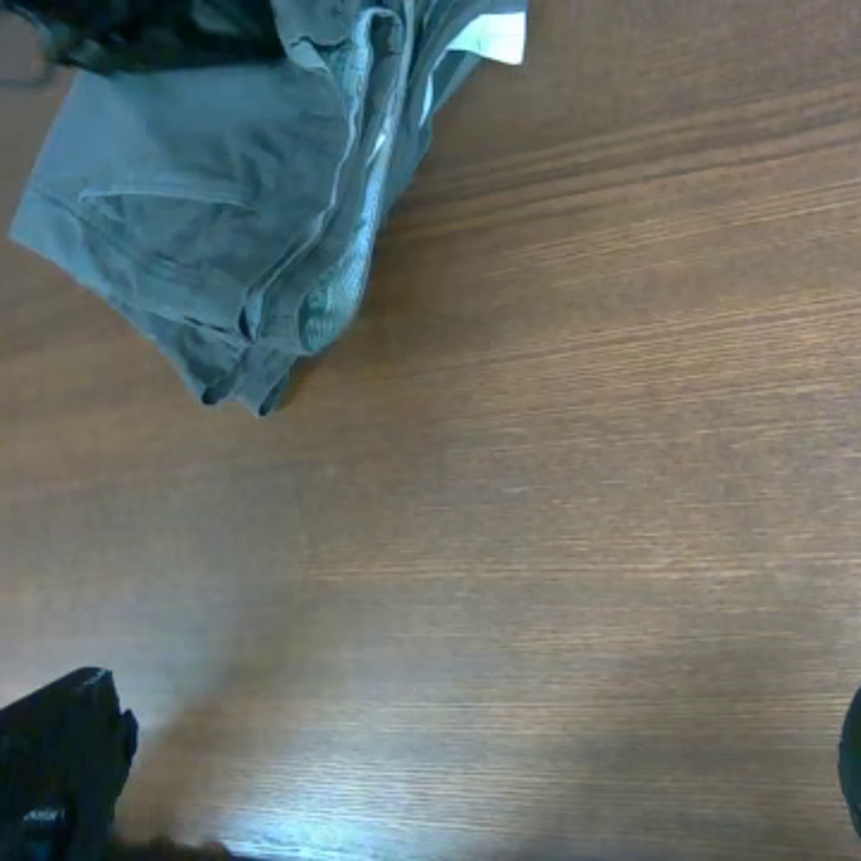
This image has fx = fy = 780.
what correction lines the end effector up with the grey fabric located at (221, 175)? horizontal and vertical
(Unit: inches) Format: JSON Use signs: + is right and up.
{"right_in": -5.7, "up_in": 0.8}

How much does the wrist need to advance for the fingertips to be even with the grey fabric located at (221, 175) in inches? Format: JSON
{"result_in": 14.4}

